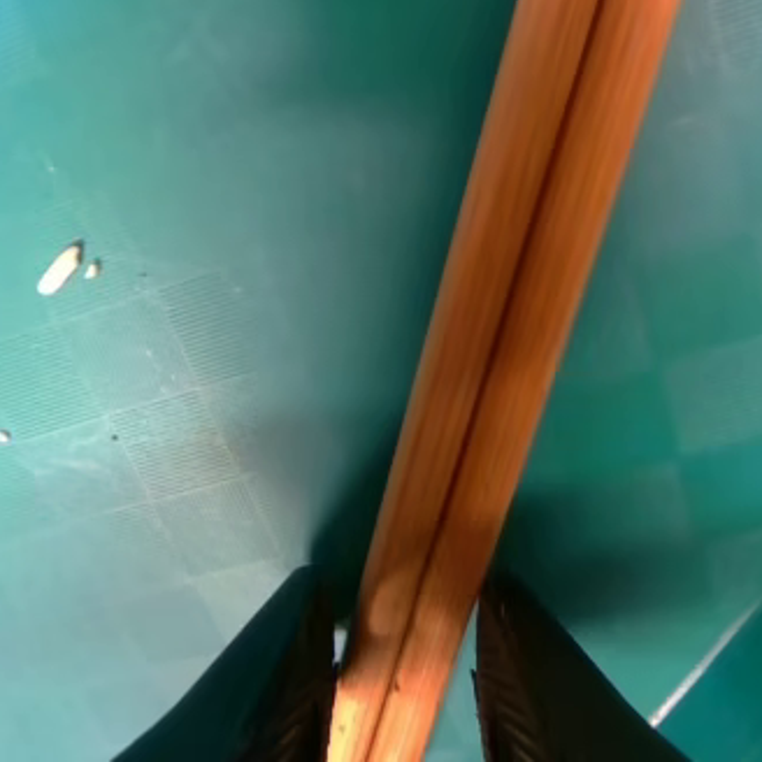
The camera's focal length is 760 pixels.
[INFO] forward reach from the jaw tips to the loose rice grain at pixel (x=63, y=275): 0.3 in
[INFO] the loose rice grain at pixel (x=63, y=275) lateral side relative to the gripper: left
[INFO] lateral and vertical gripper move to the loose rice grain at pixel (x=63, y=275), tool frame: left by 1.5 in, then up by 1.7 in
